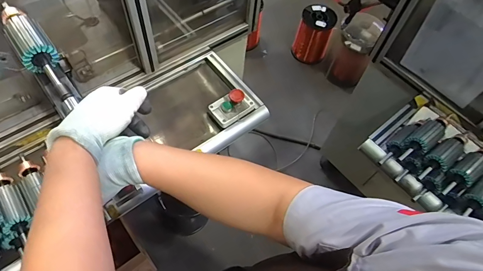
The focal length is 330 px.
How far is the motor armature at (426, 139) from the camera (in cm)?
79.7
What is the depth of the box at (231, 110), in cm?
82.1
